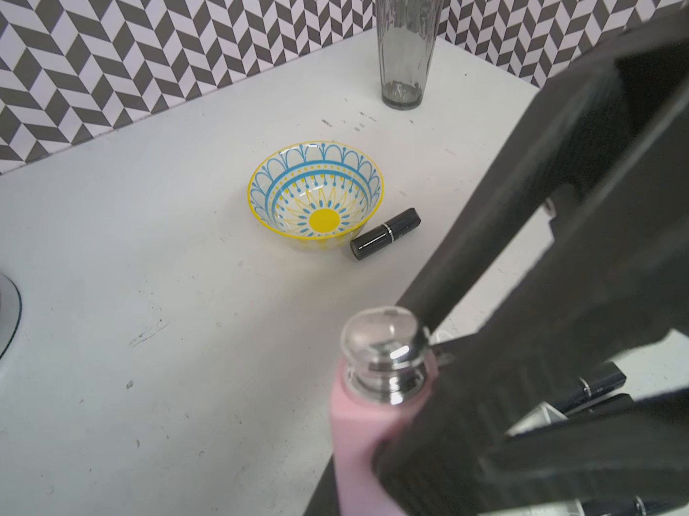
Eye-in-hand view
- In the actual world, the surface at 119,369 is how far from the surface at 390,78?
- 0.419 metres.
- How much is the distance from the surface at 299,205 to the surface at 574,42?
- 0.483 metres.
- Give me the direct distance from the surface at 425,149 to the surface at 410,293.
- 0.373 metres.
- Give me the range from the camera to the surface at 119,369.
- 0.275 metres.
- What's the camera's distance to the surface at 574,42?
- 0.470 metres.
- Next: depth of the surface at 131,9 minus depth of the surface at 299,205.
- 0.064 metres.
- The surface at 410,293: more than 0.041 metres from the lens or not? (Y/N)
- Y.
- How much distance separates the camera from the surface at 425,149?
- 0.413 metres.
